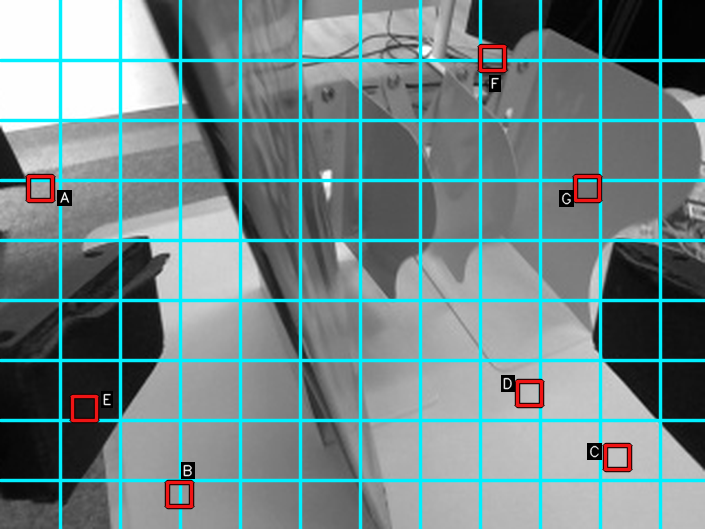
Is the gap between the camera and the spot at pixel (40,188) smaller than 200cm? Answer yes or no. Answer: Yes
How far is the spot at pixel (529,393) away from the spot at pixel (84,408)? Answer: About 30.3cm
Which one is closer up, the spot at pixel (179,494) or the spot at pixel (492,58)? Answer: The spot at pixel (179,494)
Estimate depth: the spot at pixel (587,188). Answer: About 32.2cm
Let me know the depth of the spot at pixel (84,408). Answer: About 6.8cm
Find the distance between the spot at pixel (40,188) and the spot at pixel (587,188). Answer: About 160.0cm
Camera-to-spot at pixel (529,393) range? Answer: About 31.9cm
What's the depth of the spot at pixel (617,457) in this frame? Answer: About 29.1cm
